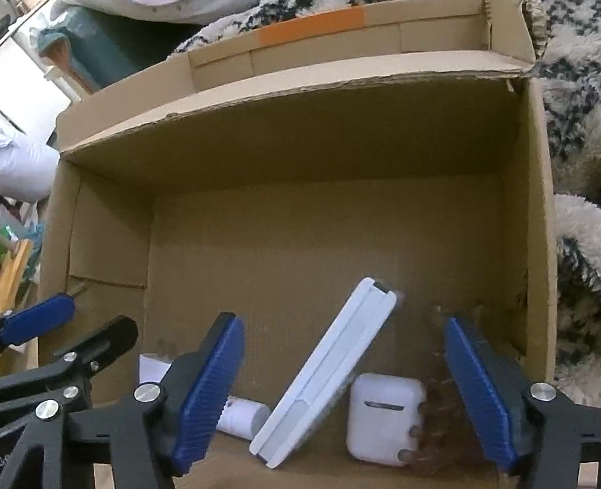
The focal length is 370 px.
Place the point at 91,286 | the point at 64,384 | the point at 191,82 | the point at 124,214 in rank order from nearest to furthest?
1. the point at 64,384
2. the point at 91,286
3. the point at 124,214
4. the point at 191,82

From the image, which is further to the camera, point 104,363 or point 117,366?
point 117,366

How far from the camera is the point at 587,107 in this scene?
151 mm

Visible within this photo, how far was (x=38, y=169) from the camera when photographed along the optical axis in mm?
1568

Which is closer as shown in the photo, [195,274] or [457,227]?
[457,227]

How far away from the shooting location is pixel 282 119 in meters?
0.160

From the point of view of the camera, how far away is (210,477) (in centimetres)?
16.6

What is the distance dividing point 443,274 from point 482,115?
0.322 ft

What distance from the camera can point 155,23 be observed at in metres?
0.542

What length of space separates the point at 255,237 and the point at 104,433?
0.637ft

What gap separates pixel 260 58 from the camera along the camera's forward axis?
311mm

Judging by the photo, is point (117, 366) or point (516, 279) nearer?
point (516, 279)

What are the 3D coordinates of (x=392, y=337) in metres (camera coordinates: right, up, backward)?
(0.052, -0.055, -0.204)

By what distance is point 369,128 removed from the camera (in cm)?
16.0

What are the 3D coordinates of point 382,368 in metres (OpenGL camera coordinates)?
(0.046, -0.073, -0.203)

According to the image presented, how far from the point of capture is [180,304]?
0.278 metres

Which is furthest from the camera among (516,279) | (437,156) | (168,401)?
(437,156)

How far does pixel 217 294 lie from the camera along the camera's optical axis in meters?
0.264

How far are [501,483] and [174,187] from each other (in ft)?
0.967

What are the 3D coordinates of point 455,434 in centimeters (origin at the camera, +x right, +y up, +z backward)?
(8.2, -10.7, -17.1)

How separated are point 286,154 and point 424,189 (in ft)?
0.280

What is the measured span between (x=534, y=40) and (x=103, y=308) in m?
0.312

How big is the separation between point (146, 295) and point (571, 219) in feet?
1.018
